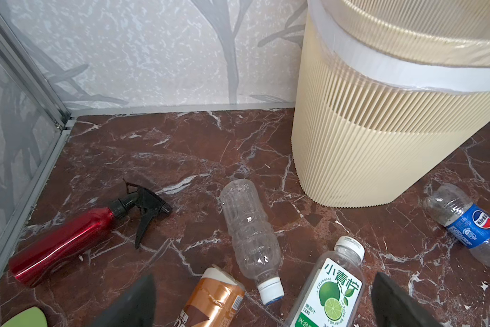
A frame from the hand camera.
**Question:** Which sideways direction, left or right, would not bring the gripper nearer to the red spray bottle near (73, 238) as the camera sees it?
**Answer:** right

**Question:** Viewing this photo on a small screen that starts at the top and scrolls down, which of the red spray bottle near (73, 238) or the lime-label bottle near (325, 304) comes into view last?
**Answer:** the lime-label bottle

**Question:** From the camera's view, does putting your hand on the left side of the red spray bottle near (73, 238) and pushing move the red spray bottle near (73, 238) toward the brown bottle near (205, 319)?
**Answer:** yes

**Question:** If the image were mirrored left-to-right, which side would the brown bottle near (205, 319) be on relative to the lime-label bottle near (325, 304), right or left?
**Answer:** right

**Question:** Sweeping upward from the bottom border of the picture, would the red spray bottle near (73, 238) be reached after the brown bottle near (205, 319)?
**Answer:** yes

